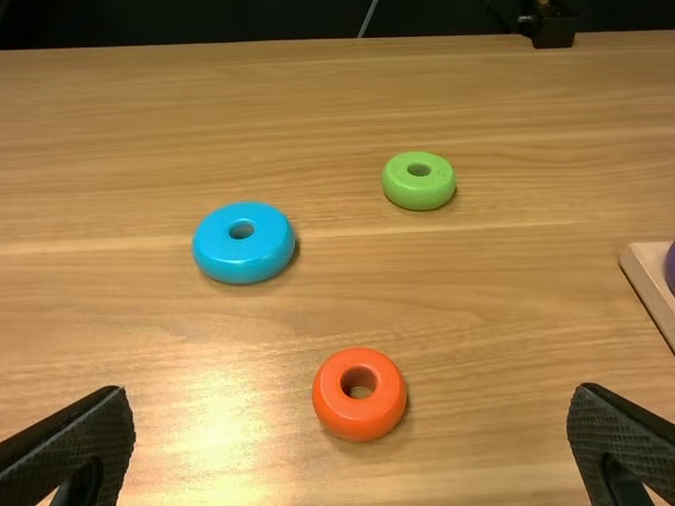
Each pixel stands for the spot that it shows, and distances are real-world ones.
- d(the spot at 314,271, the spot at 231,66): 32.5 cm
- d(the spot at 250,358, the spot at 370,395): 6.7 cm
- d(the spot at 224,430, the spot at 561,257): 22.4 cm
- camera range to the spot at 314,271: 28.7 cm
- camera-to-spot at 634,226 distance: 30.9 cm
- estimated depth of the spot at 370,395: 21.9 cm
